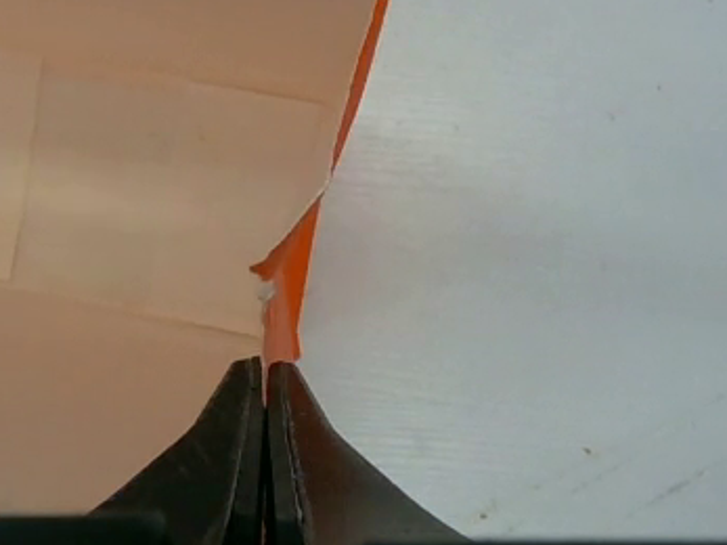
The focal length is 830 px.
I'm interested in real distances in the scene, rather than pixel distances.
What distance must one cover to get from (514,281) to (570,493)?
0.11 metres

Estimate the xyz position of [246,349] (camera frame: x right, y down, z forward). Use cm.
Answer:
(-5.5, 3.5, 37.9)

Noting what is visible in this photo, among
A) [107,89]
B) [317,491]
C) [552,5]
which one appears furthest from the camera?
[552,5]

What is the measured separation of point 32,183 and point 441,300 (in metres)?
0.20

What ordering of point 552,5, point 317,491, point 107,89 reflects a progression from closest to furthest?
point 317,491, point 107,89, point 552,5

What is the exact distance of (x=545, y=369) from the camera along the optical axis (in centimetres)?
40.7

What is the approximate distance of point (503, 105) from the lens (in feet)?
1.31

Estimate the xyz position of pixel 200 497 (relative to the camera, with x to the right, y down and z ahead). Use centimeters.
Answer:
(-1.7, 2.3, 8.4)

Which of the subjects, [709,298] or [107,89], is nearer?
[107,89]

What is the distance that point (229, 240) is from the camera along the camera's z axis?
0.38m

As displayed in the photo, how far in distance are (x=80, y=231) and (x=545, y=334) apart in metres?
0.23

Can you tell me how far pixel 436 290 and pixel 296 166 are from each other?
0.09 meters

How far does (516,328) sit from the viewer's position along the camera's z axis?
40.5cm

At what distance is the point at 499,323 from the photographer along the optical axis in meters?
0.40

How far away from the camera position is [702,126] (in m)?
0.41

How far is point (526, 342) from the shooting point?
0.41 metres

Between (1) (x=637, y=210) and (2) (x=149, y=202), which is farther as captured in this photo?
(1) (x=637, y=210)

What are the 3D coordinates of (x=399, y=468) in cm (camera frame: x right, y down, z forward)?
(1.6, 9.4, 39.9)

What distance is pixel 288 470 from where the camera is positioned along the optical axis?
94 mm

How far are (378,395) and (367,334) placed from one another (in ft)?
0.10

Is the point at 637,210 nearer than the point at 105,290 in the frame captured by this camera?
No

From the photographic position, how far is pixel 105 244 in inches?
14.64

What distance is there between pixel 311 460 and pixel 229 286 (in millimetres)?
288
